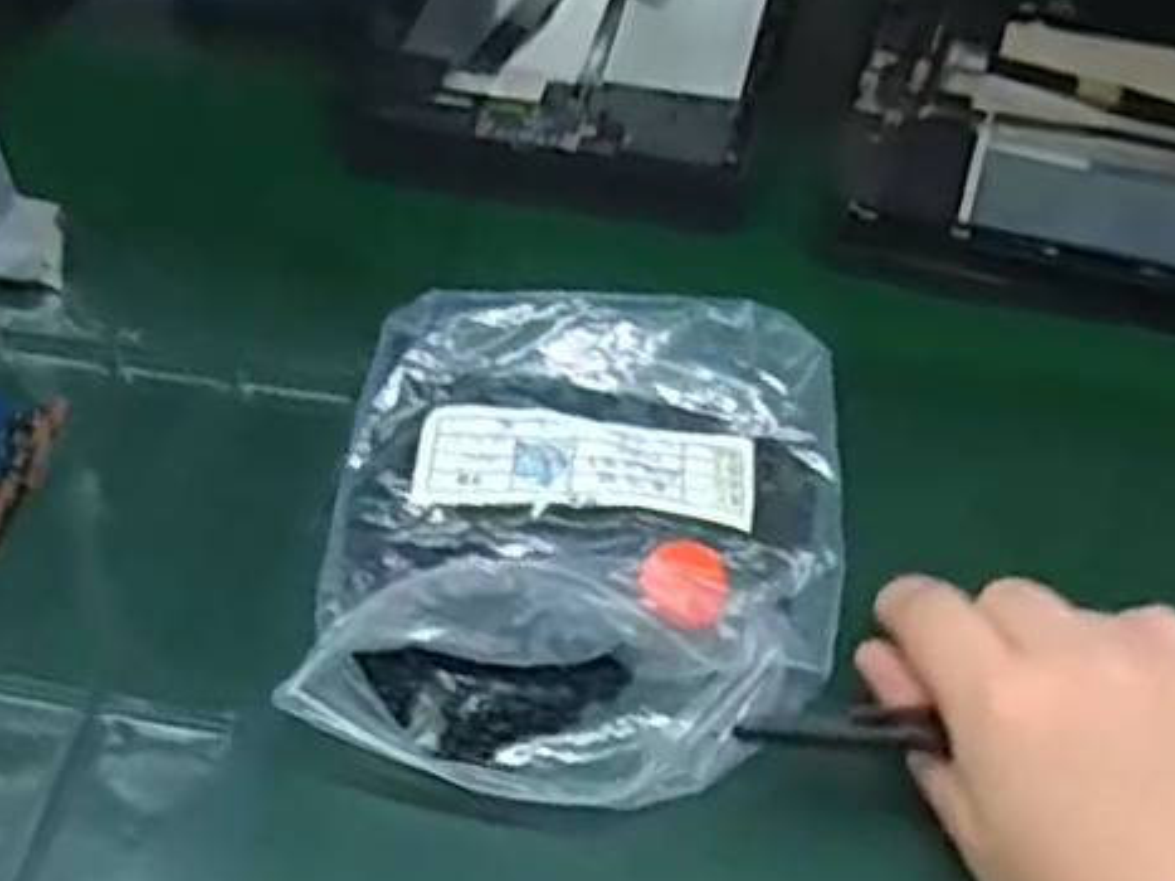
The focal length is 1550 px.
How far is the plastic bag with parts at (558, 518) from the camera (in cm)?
44.0
